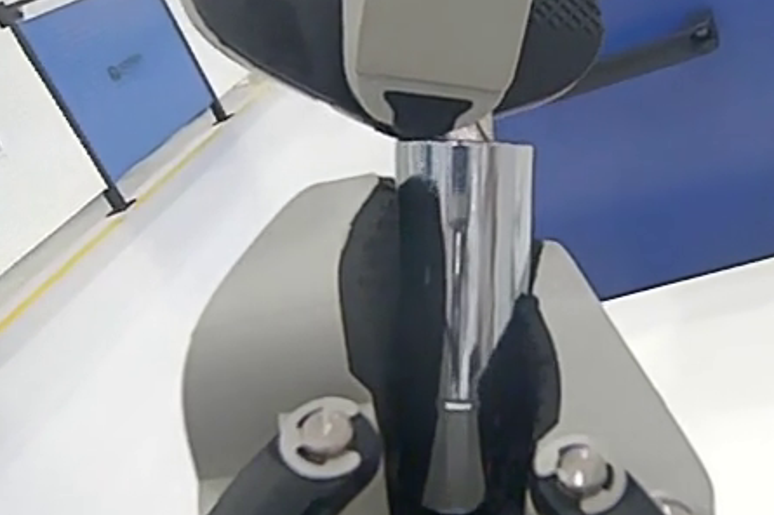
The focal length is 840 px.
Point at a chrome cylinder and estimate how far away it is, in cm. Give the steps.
Position in the image: (484, 185)
Opposite edges: (465, 133), (465, 512)
Apparent span = 512 - 133 = 379 px
Physical span ≈ 5.0 cm
Depth = focal length · physical span / apparent span = 840 · 5.0 / 379 = 11.1 cm
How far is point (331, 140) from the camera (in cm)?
396.8
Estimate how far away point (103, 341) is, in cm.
284.4
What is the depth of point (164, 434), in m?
2.08
